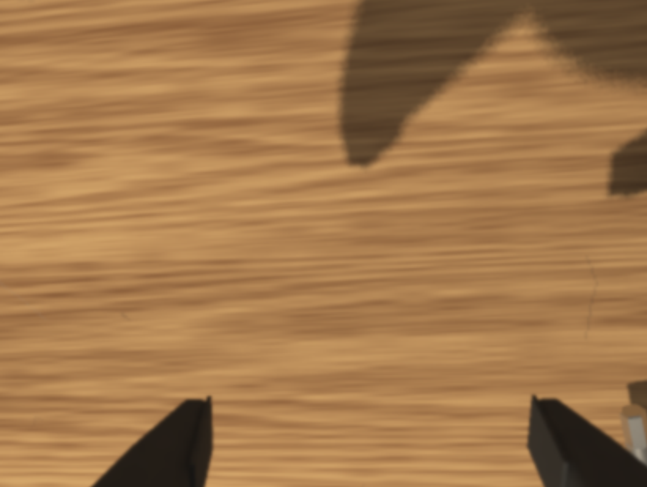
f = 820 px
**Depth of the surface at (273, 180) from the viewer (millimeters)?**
221 mm

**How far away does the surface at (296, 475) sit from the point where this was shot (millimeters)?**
260 mm

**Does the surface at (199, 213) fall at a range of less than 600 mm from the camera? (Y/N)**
Y

